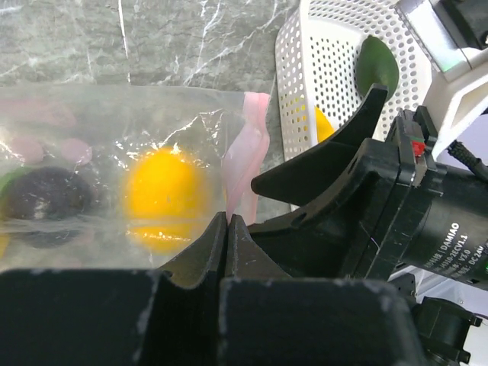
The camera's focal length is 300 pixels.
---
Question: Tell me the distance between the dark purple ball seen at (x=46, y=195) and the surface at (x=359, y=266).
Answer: Around 27.6 centimeters

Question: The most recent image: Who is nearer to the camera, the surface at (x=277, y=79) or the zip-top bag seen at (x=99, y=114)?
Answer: The zip-top bag seen at (x=99, y=114)

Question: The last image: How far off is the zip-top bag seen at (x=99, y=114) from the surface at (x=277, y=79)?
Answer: Around 22.1 centimeters

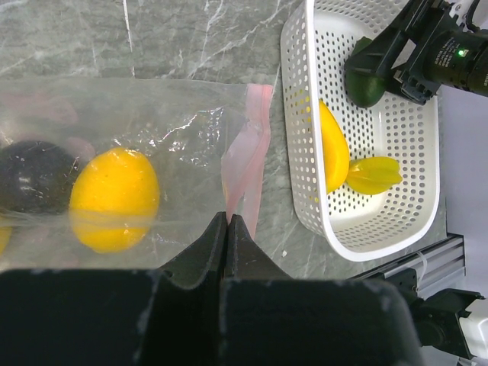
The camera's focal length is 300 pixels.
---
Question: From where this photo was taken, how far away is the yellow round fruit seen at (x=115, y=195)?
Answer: Around 24.2 centimeters

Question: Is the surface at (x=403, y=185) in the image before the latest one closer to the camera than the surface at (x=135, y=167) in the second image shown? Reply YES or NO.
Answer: YES

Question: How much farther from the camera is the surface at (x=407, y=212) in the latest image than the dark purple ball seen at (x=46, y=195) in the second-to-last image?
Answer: 19.0 centimeters

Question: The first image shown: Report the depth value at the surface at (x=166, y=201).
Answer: Around 32.2 centimeters

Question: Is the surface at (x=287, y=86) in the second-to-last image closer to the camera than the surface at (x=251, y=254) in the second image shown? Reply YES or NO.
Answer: NO

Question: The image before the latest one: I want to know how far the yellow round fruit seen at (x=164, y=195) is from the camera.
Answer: Around 32.1 centimeters

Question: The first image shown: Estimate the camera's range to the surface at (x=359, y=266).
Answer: Around 13.1 centimeters

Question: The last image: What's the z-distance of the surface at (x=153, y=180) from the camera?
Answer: Around 26.6 centimeters

